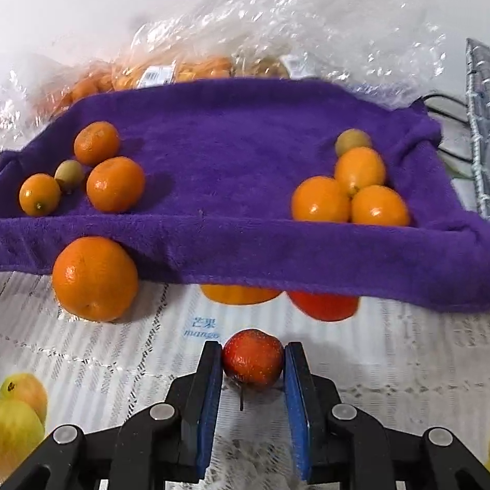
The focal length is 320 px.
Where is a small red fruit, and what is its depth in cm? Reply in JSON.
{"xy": [253, 357], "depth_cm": 11.0}
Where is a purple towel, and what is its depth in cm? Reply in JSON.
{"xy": [236, 151], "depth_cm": 23.3}
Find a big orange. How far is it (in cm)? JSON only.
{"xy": [95, 278], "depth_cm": 12.8}
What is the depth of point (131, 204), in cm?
19.2
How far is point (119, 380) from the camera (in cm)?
13.2
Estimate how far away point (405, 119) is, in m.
0.204
